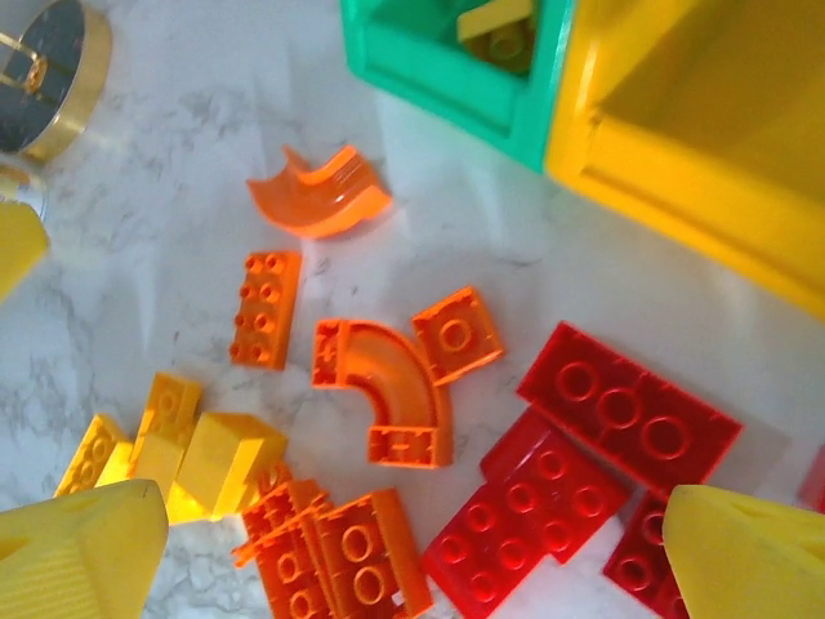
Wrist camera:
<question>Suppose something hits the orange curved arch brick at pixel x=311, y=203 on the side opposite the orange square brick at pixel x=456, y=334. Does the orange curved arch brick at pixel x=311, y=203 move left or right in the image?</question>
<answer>right</answer>
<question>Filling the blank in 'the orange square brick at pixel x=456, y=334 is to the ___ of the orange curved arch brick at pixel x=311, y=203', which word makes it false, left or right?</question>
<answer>left</answer>
